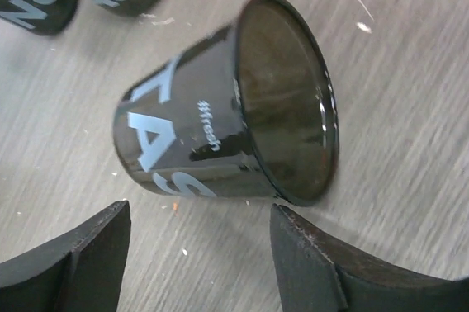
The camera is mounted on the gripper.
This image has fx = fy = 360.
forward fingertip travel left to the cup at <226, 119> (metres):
0.010
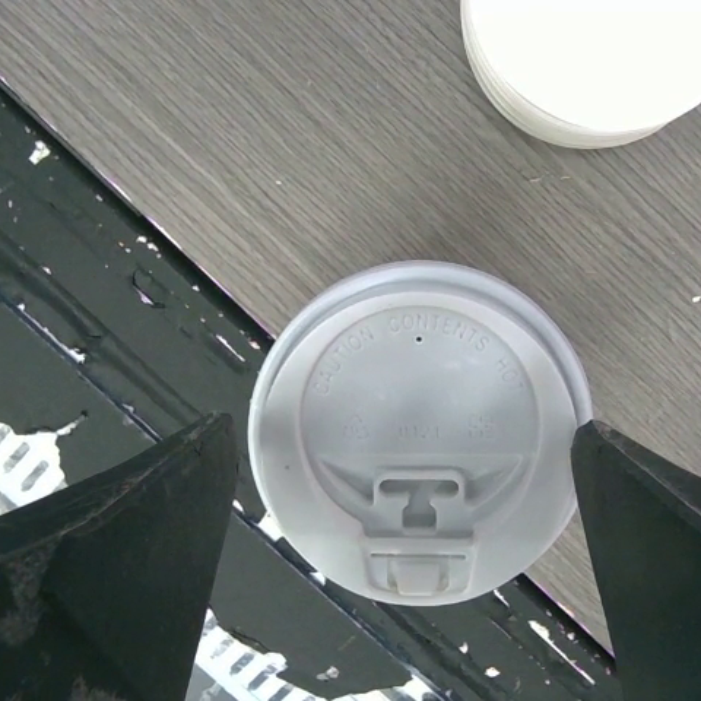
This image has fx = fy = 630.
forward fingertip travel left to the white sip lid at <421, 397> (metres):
0.008
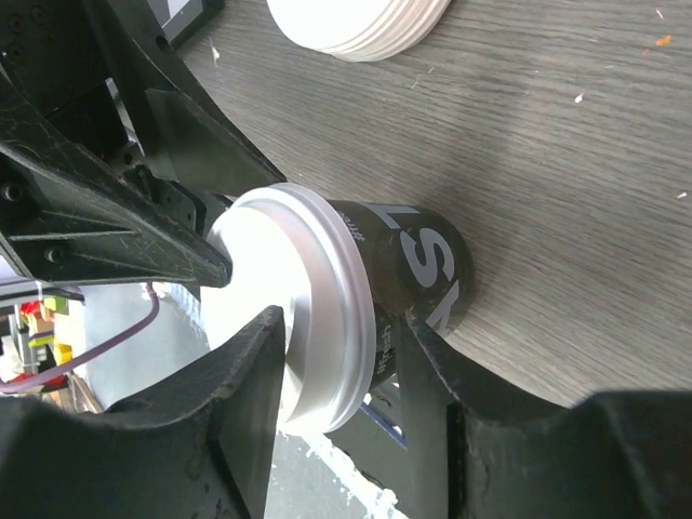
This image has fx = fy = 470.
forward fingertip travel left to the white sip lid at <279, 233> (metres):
0.021
